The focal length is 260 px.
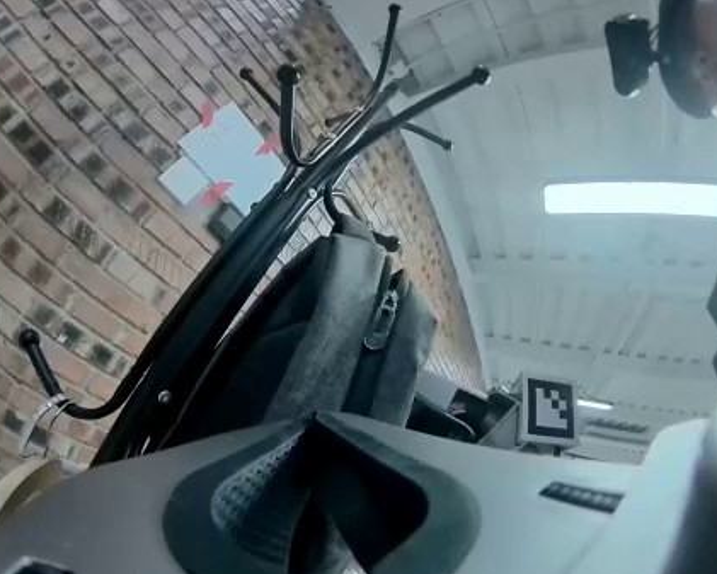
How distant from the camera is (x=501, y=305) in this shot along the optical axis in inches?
104.19

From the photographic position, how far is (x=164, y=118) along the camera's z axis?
420 mm

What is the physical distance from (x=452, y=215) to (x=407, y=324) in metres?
1.863

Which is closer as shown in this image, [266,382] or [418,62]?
[266,382]

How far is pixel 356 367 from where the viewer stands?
0.432ft

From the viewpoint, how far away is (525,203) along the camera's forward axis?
1.675 metres

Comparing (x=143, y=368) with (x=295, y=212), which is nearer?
(x=143, y=368)

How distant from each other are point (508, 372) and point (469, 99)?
9.970 ft

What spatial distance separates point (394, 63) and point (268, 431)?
1615mm

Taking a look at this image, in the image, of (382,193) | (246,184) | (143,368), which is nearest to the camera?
(143,368)

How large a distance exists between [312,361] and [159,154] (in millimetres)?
611

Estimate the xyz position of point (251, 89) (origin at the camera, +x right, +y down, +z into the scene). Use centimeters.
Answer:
(-28.3, -57.5, 58.9)

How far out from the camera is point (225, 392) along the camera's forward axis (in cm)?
13.6

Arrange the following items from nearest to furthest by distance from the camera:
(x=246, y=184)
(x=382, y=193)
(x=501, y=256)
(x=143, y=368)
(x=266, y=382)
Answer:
1. (x=266, y=382)
2. (x=143, y=368)
3. (x=246, y=184)
4. (x=382, y=193)
5. (x=501, y=256)

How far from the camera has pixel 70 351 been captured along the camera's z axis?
30.4 cm

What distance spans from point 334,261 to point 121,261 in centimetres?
51.8

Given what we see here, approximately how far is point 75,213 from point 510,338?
365.1cm

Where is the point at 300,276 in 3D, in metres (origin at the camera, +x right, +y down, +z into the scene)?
(-0.040, -0.007, 0.174)

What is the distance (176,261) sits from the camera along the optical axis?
48.3cm

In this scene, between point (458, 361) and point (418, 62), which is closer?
point (418, 62)

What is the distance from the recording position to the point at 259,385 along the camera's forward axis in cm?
12.9

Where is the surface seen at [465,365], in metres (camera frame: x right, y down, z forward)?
(1.076, 0.763, 2.470)

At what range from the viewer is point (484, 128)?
4.576ft
